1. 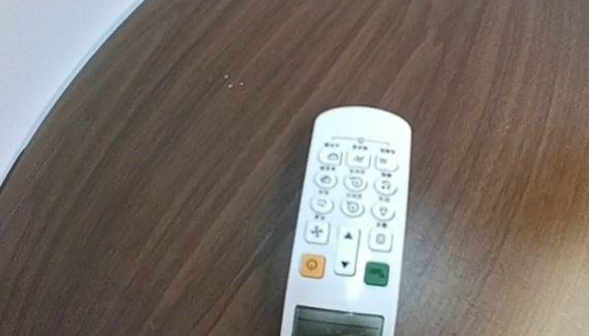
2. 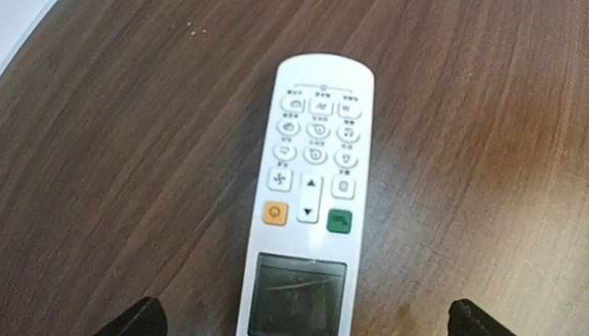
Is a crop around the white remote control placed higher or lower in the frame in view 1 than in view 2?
lower

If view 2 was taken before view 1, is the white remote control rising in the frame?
no

